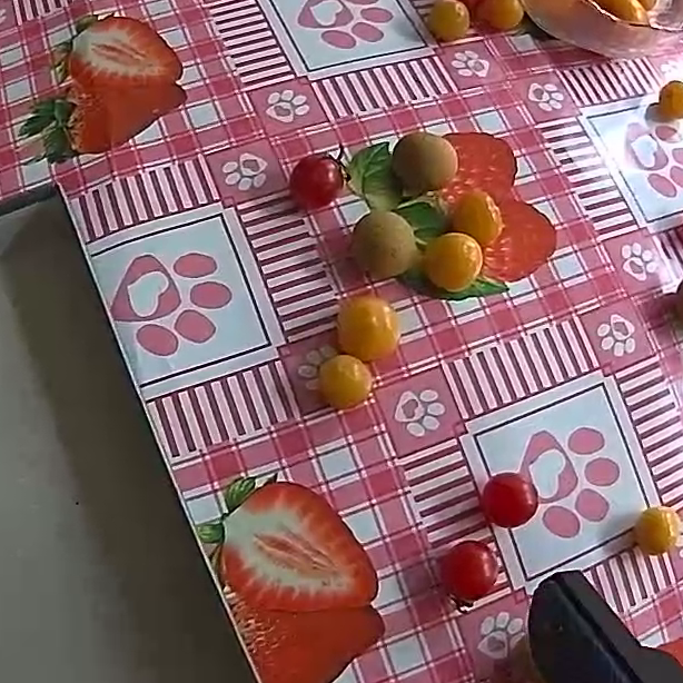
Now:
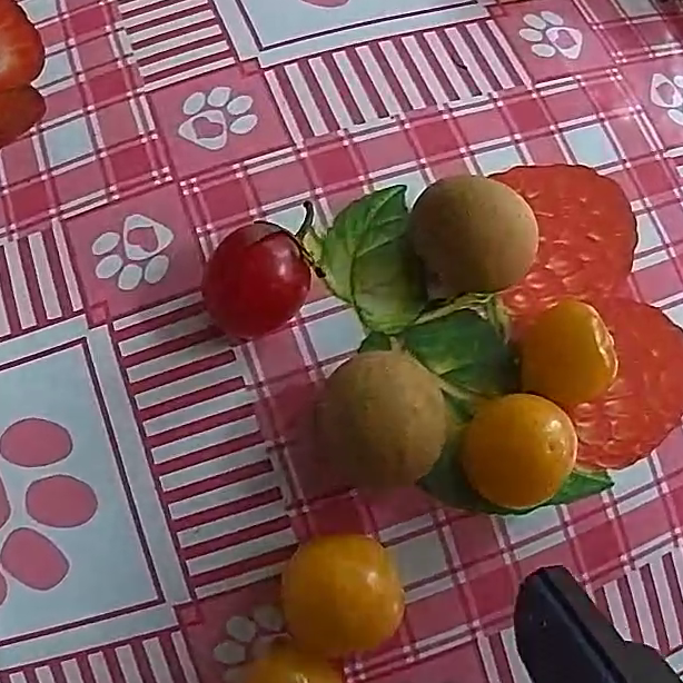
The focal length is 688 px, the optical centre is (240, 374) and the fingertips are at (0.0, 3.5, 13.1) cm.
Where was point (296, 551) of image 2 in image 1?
[341, 309]
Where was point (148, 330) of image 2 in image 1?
[256, 209]
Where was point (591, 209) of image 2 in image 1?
[490, 155]
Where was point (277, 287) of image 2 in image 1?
[327, 186]
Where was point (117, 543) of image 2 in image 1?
[243, 315]
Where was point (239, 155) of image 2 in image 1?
[301, 125]
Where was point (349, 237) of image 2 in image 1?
[360, 166]
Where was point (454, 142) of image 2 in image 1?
[414, 121]
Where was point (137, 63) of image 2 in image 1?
[239, 75]
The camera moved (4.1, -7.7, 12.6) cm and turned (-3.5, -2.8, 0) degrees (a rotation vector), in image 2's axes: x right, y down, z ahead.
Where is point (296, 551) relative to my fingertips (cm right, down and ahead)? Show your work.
Same point in image 1: (341, 309)
Lens distortion: small
Without the rotation = (341, 309) rotated by (3.5, 2.8, 0) degrees = (377, 266)
Parallax in y = 266 - 551 = -285 px
Pixels from centre = 266 - 374 = -108 px
Depth = (focal length · move down - pixels from centre · move ahead) / parallax = (688 · (-7.7) - (-108) · 12.6) / (-285) = (-5297.6 - (-1360.8)) / (-285) = -3936.8 / (-285) = 13.8 cm
Right of the camera = (x - centre x) · depth / focal length = (296 - 240) · 13.8 / 688 = 1.1 cm
Down from the camera = (y - centre y) · depth / focal length = (551 - 374) · 13.8 / 688 = 3.6 cm
From the fingertips = (right, down, depth) - fingertips = (1.1, 3.6, 13.8) - (0.0, 3.5, 13.1) = (1.1, 0.1, 0.7) cm
Between the fingers? maybe
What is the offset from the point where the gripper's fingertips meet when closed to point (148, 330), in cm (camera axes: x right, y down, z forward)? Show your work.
Same point in image 1: (256, 209)
Lens distortion: small
Without the rotation = (256, 209) rotated by (3.5, 2.8, 0) degrees = (290, 163)
Parallax in y = 163 - 330 = -167 px
Pixels from centre = 163 - 374 = -211 px
Depth = (focal length · move down - pixels from centre · move ahead) / parallax = (688 · (-7.7) - (-211) · 12.6) / (-167) = (-5297.6 - (-2658.6)) / (-167) = -2639 / (-167) = 15.8 cm
Right of the camera = (x - centre x) · depth / focal length = (148 - 240) · 15.8 / 688 = -2.1 cm
Down from the camera = (y - centre y) · depth / focal length = (330 - 374) · 15.8 / 688 = -1.0 cm
From the fingertips = (right, down, depth) - fingertips = (-2.1, -1.0, 15.8) - (0.0, 3.5, 13.1) = (-2.1, -4.5, 2.7) cm
Between the fingers? no
